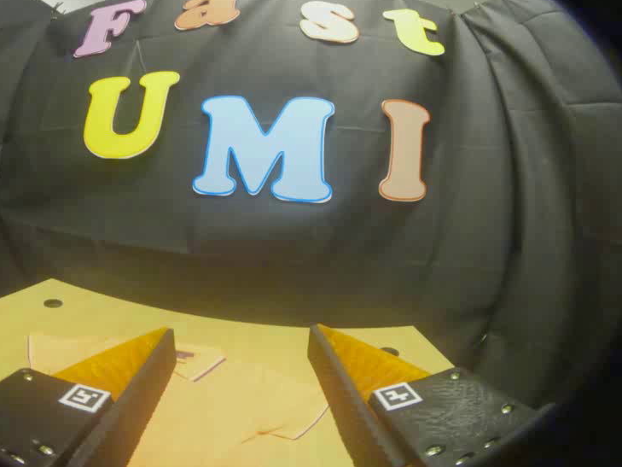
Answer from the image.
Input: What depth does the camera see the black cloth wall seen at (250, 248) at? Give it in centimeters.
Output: About 64.4 centimeters
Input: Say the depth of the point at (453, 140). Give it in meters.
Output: About 0.679 meters
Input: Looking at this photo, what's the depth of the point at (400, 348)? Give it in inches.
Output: About 22.5 inches
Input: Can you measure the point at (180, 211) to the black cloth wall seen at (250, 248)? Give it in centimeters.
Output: About 20.4 centimeters
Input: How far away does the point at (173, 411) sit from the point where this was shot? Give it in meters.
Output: About 0.282 meters
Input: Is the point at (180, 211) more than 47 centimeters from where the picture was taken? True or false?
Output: True
